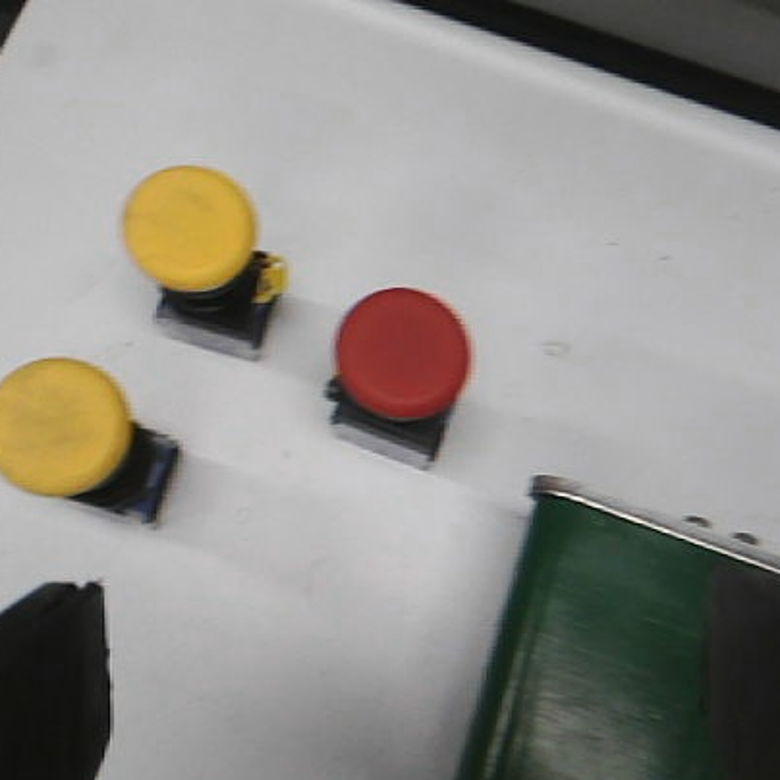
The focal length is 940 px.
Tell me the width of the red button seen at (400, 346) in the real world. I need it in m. 0.037 m.
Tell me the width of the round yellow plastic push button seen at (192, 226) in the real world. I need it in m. 0.036 m.
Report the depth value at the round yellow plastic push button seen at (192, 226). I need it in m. 0.266 m.
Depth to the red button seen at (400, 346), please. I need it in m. 0.260 m.
